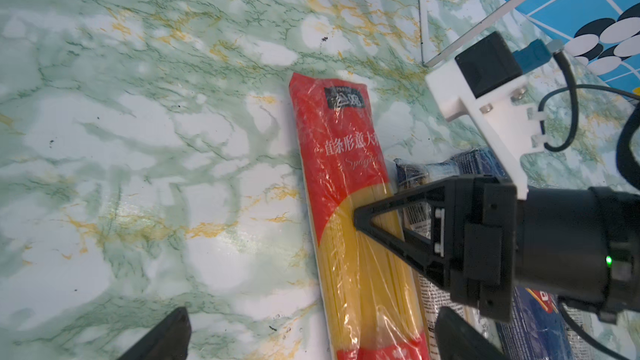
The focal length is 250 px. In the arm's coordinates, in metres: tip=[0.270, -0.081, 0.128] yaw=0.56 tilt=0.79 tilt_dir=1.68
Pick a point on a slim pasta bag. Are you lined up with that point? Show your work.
Slim pasta bag: at (379, 348)
Where the gripper would land if it went straight down: (249, 277)
Gap right in the picture: about 0.088 m
Gap up in the picture: about -0.046 m
Picture right, in the arm's axes = (cos(yaw), sin(yaw)) = (cos(0.56), sin(0.56)) = (0.847, 0.531)
Picture up, in the arm's axes = (-sin(yaw), cos(yaw)) = (-0.531, 0.847)
Move = gap right * picture right + gap up * picture up = 0.088 * (0.847, 0.531) + (-0.046) * (-0.531, 0.847) = (0.099, 0.008) m
Target = tip + move = (0.270, -0.081) + (0.099, 0.008) = (0.369, -0.073) m
Length of the move = sqrt(0.099^2 + 0.008^2) = 0.099 m
Lined up (within 0.02 m)? 0.099 >= 0.02, so no
